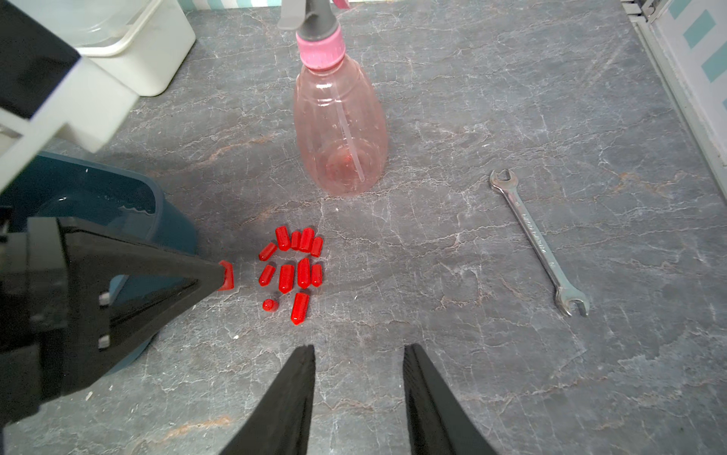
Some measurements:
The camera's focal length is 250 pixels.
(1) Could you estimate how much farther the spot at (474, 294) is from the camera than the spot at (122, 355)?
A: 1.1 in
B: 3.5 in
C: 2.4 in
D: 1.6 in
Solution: B
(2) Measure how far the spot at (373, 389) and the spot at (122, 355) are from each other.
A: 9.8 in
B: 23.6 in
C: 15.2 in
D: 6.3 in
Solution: D
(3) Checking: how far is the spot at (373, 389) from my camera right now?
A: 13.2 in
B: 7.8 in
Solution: B
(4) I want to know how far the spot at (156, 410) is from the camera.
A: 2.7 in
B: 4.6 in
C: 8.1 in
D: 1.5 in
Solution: C
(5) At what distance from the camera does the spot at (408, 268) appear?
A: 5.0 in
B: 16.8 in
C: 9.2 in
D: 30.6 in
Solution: C
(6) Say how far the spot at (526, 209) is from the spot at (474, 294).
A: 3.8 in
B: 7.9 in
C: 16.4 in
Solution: A
